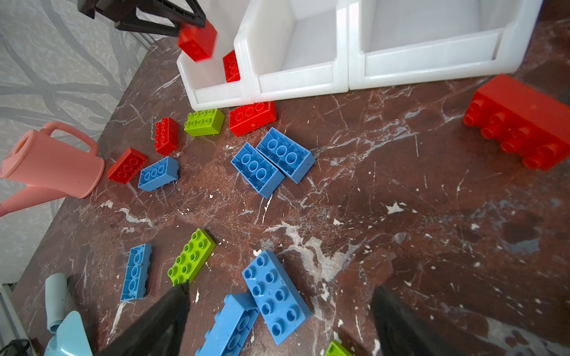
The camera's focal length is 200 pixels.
### Find the depth of point (114, 60). Answer in m. No need to be exact. Number only.
0.62

### Find the depth of point (75, 343). Answer in m. No need to be exact. Number only.
0.27

### Find the depth of point (465, 270). Answer in m. No need to be exact. Number only.
0.14

### Find the depth of point (235, 181). Answer in m. No need to be exact. Number only.
0.27

### Find the depth of point (94, 167). Answer in m. No need to be exact. Number only.
0.44

### Find the depth of point (285, 248). Answer in m. No need to be exact. Number only.
0.20

